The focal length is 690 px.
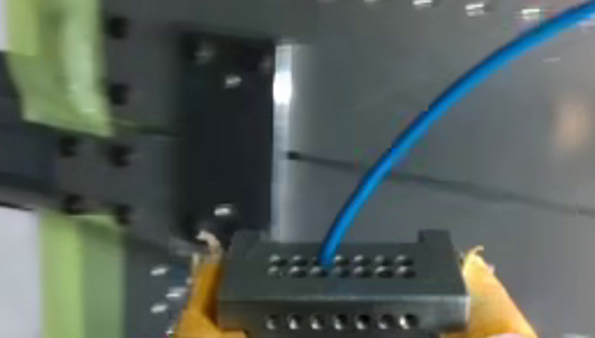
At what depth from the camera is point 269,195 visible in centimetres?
30.6

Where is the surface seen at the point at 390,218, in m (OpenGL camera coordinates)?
(0.039, -0.021, -0.291)

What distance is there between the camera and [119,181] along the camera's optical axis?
342 millimetres

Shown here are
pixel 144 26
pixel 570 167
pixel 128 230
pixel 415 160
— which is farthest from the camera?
pixel 128 230

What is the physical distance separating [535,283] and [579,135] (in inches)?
2.42

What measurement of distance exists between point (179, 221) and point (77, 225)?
63 millimetres

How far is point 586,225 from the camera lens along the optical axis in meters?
0.259

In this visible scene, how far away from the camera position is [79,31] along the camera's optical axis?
1.078 feet

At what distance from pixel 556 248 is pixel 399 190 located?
66 mm

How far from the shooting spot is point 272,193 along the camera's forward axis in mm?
306

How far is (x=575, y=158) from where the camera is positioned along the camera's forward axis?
10.07 inches

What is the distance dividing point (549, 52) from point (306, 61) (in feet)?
0.315

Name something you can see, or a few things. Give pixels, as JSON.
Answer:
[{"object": "connector", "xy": [341, 290]}]

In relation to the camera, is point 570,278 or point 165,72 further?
point 165,72

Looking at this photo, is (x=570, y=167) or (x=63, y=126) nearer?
(x=570, y=167)

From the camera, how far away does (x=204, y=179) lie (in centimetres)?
31.9

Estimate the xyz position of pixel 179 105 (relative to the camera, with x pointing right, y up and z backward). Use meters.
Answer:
(-0.053, 0.029, -0.317)

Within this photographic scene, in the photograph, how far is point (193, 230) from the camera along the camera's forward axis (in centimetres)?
32.6
